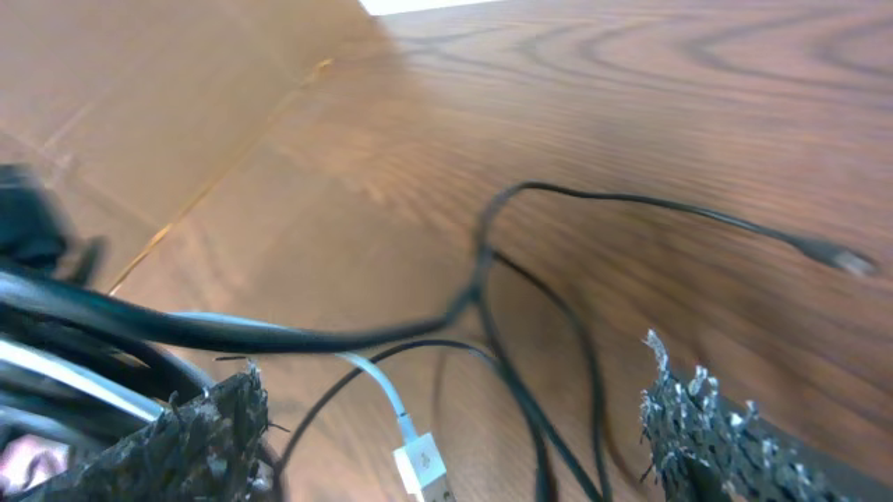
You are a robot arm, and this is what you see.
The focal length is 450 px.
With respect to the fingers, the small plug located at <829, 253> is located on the right.
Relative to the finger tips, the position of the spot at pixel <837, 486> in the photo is lower.
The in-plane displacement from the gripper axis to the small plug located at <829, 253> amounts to 8.0 inches right and 1.1 inches down.
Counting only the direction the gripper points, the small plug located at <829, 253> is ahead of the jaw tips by 5.7 inches.
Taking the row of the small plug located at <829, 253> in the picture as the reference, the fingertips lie below it.
